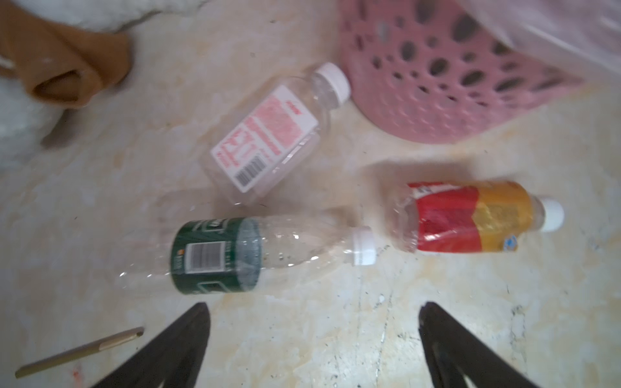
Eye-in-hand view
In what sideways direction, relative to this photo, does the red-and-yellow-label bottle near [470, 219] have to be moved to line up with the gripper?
left
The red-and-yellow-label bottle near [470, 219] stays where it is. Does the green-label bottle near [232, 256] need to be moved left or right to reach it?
right
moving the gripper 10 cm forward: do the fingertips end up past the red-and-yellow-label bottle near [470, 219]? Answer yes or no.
yes
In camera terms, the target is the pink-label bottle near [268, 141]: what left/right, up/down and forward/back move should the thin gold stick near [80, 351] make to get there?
20.4 cm to the right, 19.9 cm up and 3.1 cm back
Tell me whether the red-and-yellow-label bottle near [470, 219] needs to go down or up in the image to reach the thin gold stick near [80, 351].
down
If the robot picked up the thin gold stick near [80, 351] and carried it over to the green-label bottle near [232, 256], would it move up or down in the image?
up
